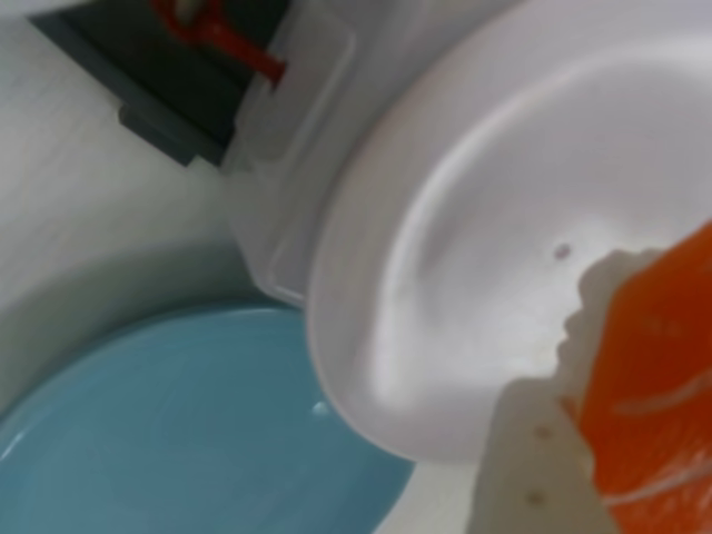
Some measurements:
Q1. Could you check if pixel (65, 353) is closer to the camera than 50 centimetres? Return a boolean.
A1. true

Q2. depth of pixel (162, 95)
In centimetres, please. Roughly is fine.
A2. It's about 19 centimetres away.

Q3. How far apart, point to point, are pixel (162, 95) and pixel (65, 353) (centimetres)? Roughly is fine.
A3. My estimate is 9 centimetres.

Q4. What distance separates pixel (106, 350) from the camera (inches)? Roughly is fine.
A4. That's 9 inches.

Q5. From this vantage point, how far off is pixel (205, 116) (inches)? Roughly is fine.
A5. Roughly 8 inches.

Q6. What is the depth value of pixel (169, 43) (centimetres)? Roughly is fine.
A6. It's roughly 18 centimetres from the lens.

